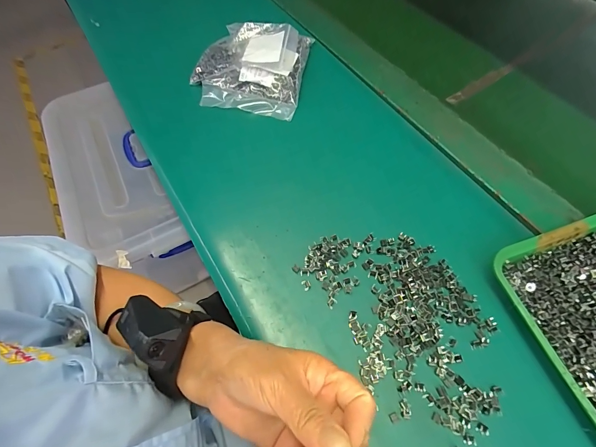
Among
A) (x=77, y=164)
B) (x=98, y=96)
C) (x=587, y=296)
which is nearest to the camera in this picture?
(x=587, y=296)

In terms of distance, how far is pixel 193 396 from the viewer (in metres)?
0.244

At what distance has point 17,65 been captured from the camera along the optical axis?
1.830 m

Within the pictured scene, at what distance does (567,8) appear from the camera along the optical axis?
508mm

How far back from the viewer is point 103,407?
8.11 inches

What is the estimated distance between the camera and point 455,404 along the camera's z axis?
25.3 centimetres

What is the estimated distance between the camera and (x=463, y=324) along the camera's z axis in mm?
283

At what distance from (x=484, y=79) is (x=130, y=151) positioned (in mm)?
852

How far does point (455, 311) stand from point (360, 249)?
0.334 ft

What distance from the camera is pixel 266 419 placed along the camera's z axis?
224 millimetres

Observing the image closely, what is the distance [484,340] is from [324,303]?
14.1cm

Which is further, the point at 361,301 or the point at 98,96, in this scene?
the point at 98,96

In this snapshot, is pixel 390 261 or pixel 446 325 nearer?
pixel 446 325

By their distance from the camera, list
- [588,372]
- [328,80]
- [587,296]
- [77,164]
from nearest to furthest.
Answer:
[588,372]
[587,296]
[328,80]
[77,164]

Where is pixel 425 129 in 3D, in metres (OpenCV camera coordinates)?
(0.159, -0.118, 0.396)

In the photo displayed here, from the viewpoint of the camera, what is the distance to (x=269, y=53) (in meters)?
0.416

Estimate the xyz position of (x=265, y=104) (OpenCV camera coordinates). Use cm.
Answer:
(-4.3, -15.7, 41.8)

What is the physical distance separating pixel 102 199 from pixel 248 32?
1.889 ft

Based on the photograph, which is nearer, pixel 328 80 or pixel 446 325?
pixel 446 325

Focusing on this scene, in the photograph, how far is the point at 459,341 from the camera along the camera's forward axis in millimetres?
276

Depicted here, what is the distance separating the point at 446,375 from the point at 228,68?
0.430 meters

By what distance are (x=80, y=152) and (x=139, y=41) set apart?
317mm

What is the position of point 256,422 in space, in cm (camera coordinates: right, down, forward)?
(-2.9, 14.1, 22.4)
